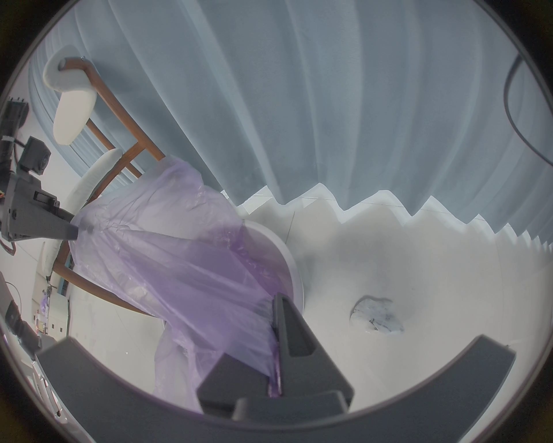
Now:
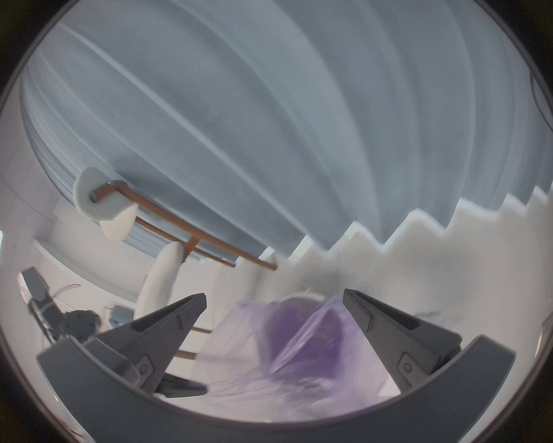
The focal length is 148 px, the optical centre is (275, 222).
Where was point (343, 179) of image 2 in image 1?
[324, 117]
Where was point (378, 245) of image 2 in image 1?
[339, 212]
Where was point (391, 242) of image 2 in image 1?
[353, 214]
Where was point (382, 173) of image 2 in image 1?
[369, 119]
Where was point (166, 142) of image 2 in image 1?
[156, 28]
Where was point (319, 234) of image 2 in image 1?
[279, 178]
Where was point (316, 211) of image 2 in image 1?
[284, 145]
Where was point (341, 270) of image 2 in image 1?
[292, 230]
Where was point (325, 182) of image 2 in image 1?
[304, 114]
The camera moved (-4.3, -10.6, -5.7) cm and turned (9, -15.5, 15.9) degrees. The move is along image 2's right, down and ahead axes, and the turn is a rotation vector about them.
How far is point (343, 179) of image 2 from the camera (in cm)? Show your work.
In image 1: (324, 117)
Lens distortion: too large to triangulate
Depth by eye ≈ 32.1 cm
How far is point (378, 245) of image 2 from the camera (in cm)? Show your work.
In image 1: (339, 212)
Lens distortion: too large to triangulate
Depth by eye ≈ 43.6 cm
